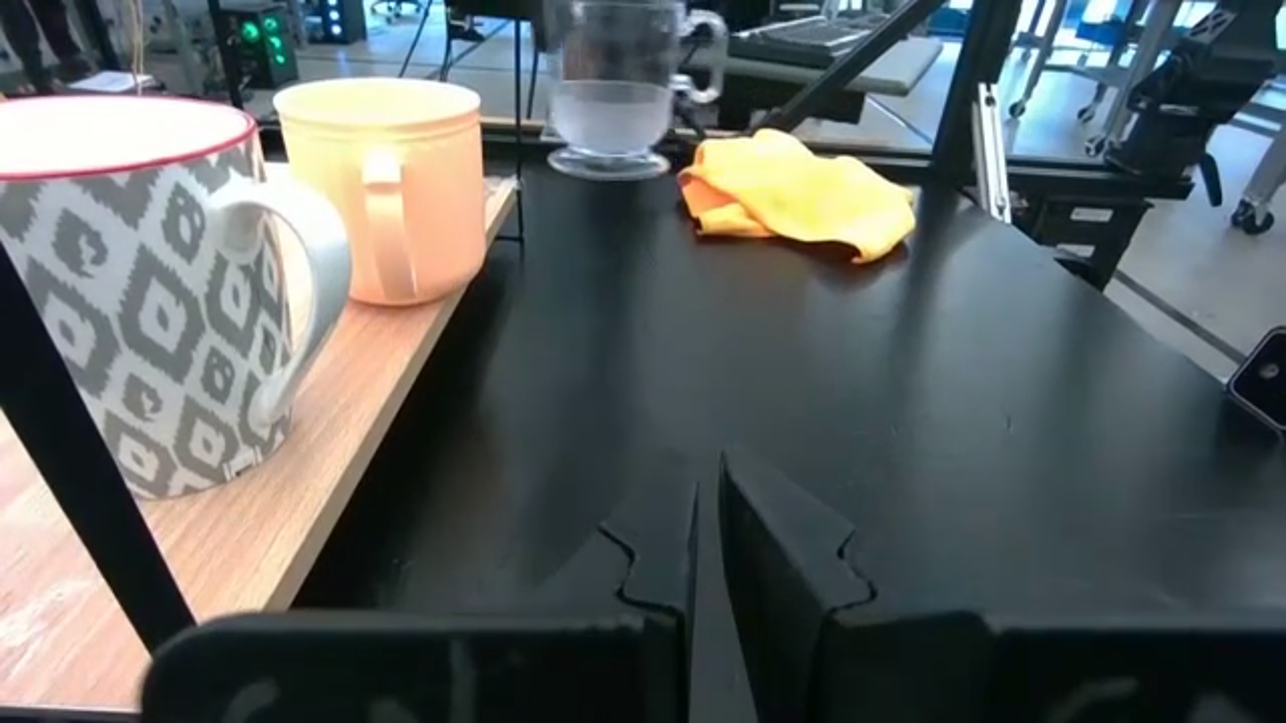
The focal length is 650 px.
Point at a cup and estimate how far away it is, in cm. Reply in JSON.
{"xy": [613, 99], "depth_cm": 58.7}
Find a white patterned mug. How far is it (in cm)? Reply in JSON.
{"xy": [141, 203], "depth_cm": 13.7}
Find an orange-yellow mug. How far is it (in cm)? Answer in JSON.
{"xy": [382, 133], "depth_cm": 25.5}
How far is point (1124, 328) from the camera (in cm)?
44.6
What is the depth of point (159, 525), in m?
0.166
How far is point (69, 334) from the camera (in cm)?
14.0
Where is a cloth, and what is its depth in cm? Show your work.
Pixel: (766, 191)
Opposite edges: (682, 172), (913, 214)
Apparent span = √((913 - 682)² + (214 - 172)²) = 235 px
Real span ≈ 20.3 cm
Distance from the camera = focal length · real span / apparent span = 650 · 20.3 / 235 = 56.1 cm
